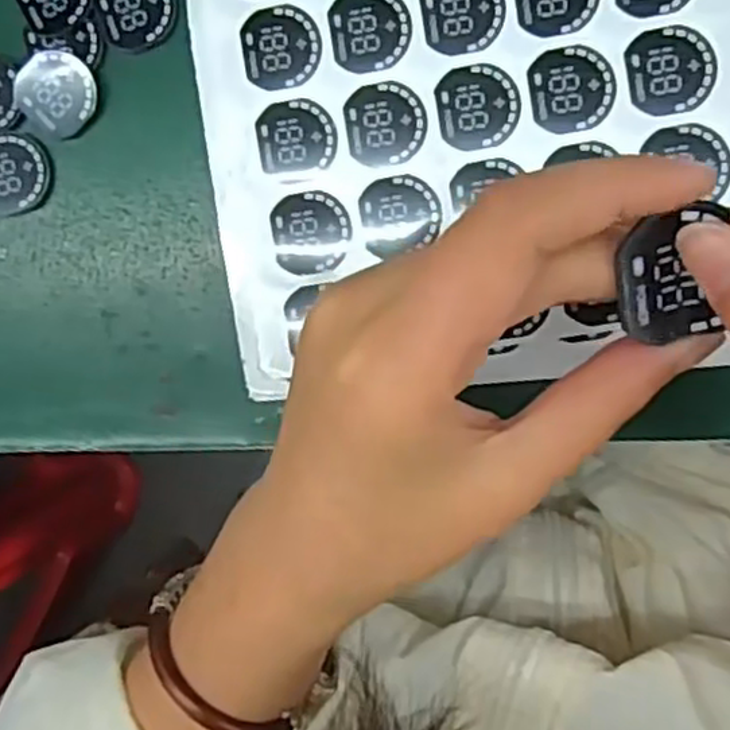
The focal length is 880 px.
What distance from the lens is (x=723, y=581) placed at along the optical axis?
0.366 meters

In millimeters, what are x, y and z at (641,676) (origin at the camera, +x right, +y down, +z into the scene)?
(86, 96, 288)

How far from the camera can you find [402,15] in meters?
0.304

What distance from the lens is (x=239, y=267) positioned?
0.323m

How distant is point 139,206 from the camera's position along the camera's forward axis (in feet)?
1.082

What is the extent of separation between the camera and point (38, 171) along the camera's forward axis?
1.082 feet

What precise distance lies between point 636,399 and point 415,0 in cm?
17.7

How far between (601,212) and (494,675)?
0.591 ft

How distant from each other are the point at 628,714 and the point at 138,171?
251mm

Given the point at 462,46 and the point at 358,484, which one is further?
the point at 462,46

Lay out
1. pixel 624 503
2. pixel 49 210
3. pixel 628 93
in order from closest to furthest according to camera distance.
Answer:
pixel 628 93 < pixel 49 210 < pixel 624 503

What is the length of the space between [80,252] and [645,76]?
21.7 centimetres

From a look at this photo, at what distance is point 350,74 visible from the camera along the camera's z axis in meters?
0.310

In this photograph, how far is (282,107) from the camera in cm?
31.4

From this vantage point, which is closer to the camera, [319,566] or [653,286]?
[653,286]

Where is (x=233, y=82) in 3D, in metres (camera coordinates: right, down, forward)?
(-0.049, -0.104, 0.314)

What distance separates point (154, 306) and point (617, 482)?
0.212m

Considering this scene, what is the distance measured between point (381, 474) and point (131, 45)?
215 mm

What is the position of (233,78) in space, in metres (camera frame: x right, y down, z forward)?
(-0.049, -0.106, 0.314)

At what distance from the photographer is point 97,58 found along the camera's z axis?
322mm

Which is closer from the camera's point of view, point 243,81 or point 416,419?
point 416,419

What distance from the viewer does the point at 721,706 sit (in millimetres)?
294

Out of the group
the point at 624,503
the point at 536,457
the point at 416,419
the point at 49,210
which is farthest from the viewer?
the point at 624,503
